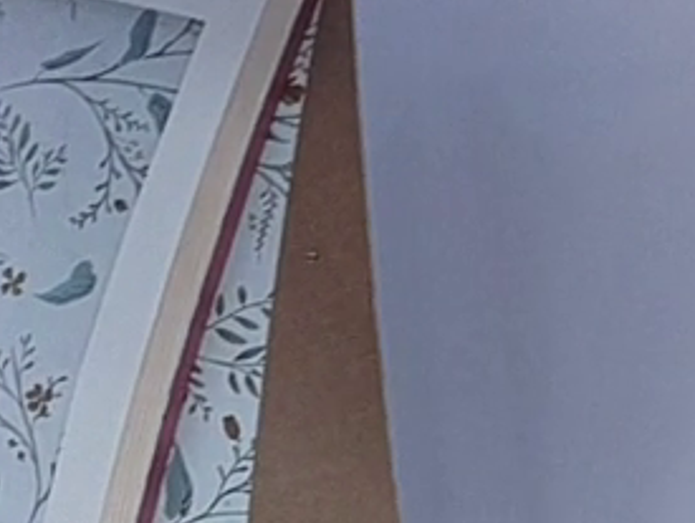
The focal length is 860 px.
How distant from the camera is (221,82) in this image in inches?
13.69

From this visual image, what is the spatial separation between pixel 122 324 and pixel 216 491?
7.5cm

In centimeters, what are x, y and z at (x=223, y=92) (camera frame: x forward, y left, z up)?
(34.7, 5.2, 6.8)

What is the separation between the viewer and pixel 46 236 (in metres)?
0.35

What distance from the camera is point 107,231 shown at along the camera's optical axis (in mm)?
345

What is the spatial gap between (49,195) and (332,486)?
0.17 m

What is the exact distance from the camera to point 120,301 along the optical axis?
340 millimetres

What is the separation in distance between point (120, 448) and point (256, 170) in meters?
0.12

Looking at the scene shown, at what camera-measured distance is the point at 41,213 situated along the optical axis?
0.35 meters

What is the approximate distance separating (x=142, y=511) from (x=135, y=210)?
0.391 feet

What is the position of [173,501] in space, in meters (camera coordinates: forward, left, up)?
(0.326, 0.070, -0.093)

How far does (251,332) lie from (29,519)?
0.406 ft

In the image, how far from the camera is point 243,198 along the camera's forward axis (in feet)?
1.12

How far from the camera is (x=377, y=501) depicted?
0.32m

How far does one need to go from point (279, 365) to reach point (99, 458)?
8.4 centimetres

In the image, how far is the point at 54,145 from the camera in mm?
354

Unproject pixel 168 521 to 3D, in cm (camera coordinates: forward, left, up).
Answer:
(32.6, 7.3, -10.1)

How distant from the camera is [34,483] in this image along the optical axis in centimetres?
33.3
